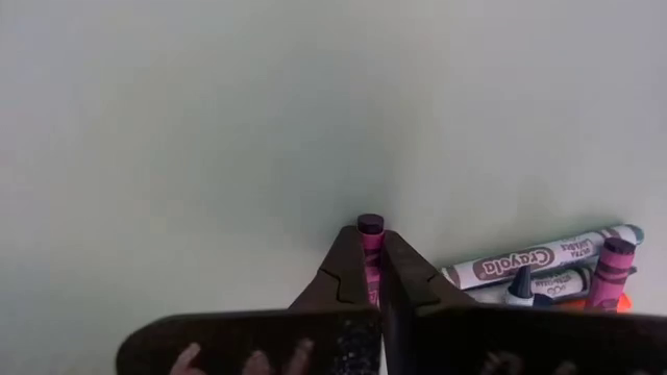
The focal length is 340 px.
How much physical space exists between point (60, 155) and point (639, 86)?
0.187 meters

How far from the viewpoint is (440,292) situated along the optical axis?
66 mm

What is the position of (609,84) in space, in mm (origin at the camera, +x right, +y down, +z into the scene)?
(92, -35, 113)

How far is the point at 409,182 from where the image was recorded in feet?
0.381

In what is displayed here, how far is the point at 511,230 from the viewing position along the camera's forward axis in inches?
5.08

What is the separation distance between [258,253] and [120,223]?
4.5cm

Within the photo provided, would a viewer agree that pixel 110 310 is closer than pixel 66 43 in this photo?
No

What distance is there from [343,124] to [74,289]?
4.20 inches

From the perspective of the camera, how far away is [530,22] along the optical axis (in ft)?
0.336

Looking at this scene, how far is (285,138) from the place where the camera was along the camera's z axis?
105 mm

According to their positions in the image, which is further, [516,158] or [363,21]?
[516,158]

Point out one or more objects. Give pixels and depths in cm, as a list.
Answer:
- magenta crayon [371,242]: 9.5 cm

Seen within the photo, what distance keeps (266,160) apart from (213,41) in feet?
0.121

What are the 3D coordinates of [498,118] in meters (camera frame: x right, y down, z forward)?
(0.054, -0.024, 0.112)

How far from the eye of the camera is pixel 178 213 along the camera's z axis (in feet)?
0.357

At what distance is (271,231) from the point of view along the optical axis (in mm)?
116

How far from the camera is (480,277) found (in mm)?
125
